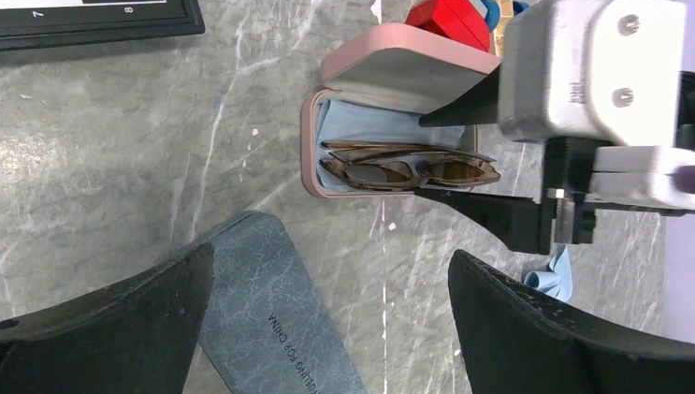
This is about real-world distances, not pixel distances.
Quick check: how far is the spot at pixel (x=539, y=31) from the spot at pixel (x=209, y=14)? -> ~7.2 in.
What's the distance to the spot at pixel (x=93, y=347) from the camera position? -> ~3.1 in.
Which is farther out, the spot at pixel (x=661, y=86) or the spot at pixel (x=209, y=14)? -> The spot at pixel (x=209, y=14).
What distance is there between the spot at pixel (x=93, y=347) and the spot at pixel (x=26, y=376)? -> ~0.6 in.
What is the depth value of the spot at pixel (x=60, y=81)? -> ~7.5 in.
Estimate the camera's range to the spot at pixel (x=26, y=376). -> ~2.4 in.
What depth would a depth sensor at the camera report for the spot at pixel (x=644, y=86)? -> ~4.5 in.
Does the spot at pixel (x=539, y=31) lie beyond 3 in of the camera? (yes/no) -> Yes.
